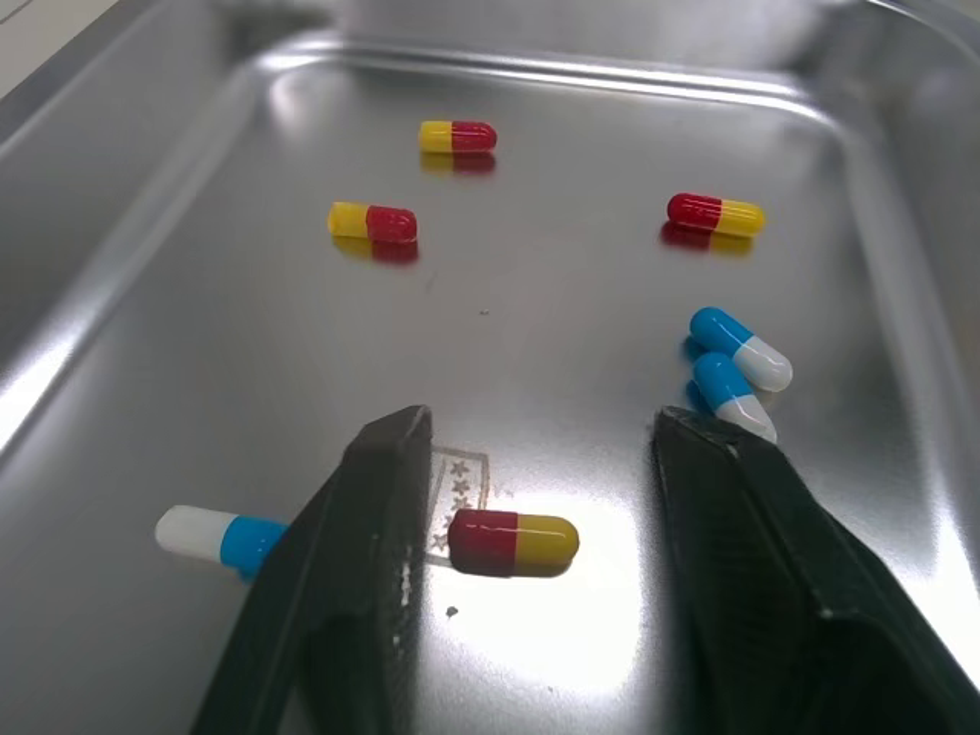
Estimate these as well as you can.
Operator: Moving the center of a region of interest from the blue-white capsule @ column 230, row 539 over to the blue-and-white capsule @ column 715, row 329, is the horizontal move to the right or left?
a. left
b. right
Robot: b
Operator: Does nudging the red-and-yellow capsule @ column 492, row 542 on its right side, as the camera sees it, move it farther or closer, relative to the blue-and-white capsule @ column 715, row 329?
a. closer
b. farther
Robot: b
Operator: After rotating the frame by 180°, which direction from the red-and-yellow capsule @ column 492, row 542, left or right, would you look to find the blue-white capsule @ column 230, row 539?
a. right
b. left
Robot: a
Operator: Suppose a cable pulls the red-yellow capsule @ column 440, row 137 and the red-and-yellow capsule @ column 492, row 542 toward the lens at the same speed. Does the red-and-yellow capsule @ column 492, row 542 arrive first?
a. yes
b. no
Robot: a
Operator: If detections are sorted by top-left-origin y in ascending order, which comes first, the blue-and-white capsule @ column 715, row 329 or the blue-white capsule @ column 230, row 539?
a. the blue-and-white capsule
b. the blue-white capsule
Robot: a
